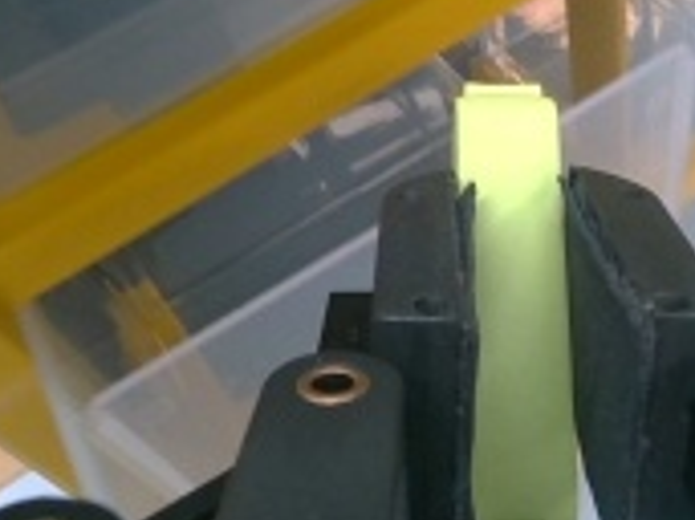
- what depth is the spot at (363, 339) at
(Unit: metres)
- 0.089 metres from the camera.
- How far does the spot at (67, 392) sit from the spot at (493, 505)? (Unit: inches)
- Straight line: 3.0 inches.
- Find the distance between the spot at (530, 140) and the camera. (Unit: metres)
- About 0.091 metres.
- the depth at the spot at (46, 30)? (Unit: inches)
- The camera is 4.6 inches from the spot at (46, 30).
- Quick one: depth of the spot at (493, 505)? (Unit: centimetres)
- 8.2 centimetres or so.
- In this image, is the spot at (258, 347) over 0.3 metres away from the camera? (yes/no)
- No
